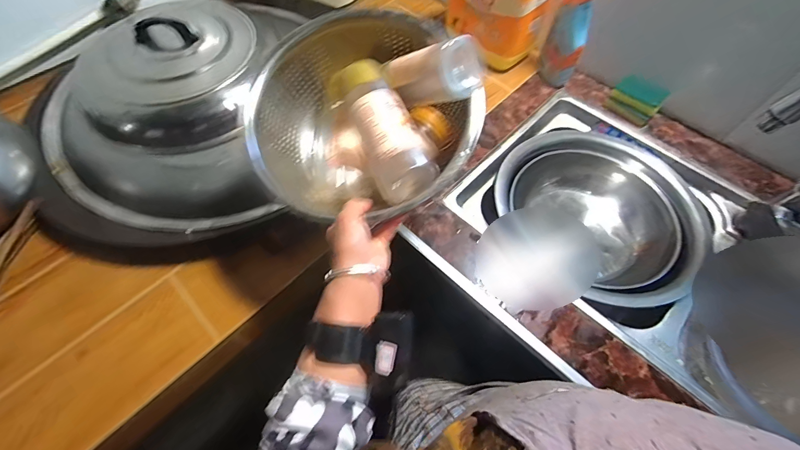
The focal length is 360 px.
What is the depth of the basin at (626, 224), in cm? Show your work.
Edge pixels: (528, 139), (688, 292)
Real span ≈ 43.1 cm
Span in the image = √((688 - 528)² + (292 - 139)²) = 221 px
Distance = focal length · real span / span in the image = 360 · 43.1 / 221 = 70.2 cm
